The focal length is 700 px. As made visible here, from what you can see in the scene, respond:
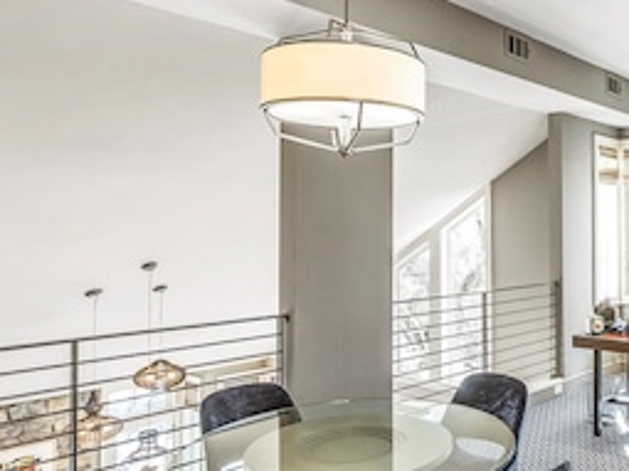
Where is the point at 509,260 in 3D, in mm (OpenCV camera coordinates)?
(2100, 264, 7234)

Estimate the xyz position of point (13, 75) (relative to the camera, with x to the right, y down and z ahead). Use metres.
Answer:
(-1.46, -0.80, 3.95)

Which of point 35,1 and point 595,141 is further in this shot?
point 595,141

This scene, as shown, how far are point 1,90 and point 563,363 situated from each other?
15.2 feet

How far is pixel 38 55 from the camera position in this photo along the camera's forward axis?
3910 millimetres

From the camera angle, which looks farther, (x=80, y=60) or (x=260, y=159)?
(x=260, y=159)

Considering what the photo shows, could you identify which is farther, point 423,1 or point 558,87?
point 558,87

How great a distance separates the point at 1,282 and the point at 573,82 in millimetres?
4297

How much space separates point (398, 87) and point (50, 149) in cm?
284

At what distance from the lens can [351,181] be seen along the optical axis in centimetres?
392

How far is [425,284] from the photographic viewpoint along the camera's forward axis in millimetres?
8116

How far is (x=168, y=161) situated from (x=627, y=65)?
3.58 m

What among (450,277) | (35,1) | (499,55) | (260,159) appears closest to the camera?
(35,1)

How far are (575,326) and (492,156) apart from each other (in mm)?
1900

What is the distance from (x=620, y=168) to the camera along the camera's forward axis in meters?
6.61

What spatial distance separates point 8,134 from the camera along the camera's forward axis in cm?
427

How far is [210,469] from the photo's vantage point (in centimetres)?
240

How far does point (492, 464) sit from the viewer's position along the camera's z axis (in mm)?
2195

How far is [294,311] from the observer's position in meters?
3.72

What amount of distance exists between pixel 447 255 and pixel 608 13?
13.5 feet

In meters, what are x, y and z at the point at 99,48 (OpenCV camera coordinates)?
(-1.07, -0.97, 4.02)

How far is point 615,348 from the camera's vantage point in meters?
4.32

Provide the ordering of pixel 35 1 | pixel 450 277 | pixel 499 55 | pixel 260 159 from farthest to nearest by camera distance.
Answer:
pixel 450 277, pixel 260 159, pixel 499 55, pixel 35 1
